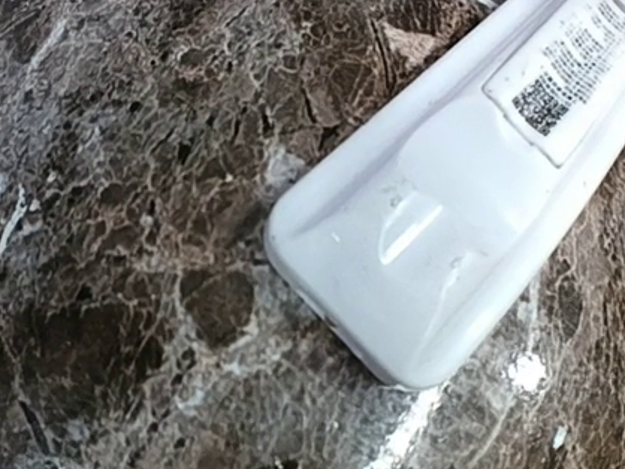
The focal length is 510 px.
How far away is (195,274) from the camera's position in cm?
10.6

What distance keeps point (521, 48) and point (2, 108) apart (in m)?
0.126

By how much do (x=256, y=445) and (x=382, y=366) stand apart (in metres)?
0.032

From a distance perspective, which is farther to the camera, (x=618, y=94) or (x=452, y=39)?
(x=452, y=39)

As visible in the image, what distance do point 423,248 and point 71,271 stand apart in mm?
73

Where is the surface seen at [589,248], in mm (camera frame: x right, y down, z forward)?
(74, 3, 124)

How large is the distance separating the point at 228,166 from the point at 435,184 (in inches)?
1.82

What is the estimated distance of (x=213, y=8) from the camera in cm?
12.5

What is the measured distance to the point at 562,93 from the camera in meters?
0.105

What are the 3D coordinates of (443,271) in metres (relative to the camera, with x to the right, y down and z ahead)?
(0.024, 0.007, 0.093)

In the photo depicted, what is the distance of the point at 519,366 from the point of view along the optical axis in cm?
11.2

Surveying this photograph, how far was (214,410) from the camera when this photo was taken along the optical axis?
0.100m

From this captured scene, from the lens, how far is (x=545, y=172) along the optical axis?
101 millimetres

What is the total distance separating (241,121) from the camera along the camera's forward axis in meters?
0.117

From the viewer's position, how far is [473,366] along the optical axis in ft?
0.363

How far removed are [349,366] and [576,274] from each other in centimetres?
6.5

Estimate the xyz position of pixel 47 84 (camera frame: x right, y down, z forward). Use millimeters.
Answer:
(-65, -39, 113)

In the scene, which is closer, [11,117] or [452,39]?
[11,117]

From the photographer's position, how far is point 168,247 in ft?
0.352
